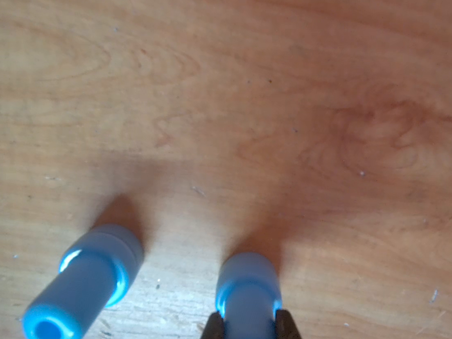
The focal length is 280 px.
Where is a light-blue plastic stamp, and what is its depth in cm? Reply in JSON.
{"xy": [248, 283], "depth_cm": 10.0}
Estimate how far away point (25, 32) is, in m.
0.098
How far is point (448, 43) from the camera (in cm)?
10.1
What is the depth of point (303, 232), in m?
0.116
